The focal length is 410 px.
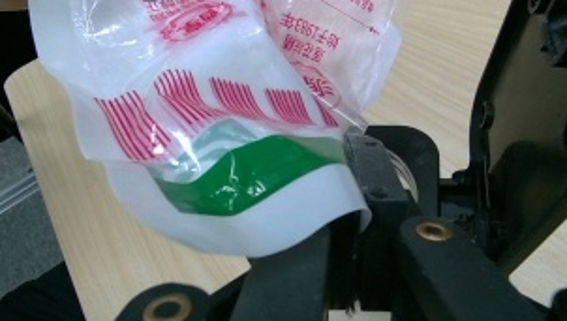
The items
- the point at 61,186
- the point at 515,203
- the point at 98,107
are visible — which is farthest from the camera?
the point at 61,186

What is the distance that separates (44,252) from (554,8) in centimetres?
128.9

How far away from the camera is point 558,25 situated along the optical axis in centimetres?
8.8

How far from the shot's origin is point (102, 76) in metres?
0.088

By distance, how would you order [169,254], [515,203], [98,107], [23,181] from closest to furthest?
[98,107]
[515,203]
[169,254]
[23,181]

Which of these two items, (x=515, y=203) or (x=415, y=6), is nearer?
(x=515, y=203)

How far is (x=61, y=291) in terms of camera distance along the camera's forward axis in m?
0.373

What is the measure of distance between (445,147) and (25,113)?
0.387m

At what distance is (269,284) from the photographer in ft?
0.202

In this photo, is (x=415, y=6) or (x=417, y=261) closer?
(x=417, y=261)

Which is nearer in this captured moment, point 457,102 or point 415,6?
point 457,102

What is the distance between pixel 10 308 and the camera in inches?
14.43

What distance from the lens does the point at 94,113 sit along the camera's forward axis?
8.6cm

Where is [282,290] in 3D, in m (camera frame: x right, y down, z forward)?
(0.000, 0.019, 0.060)

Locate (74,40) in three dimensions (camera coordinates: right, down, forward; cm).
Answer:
(-4.5, -2.6, 8.9)

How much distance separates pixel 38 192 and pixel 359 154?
4.617 feet

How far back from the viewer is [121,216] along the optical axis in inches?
11.66

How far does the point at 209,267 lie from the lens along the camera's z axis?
0.253 m

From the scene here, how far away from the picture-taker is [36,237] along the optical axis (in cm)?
117.5

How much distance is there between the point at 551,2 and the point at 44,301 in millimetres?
418

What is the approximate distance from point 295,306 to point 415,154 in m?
0.122

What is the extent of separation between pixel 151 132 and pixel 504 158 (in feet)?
0.333

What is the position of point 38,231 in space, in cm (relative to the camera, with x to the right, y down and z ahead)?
(-68.1, 19.8, 118.7)
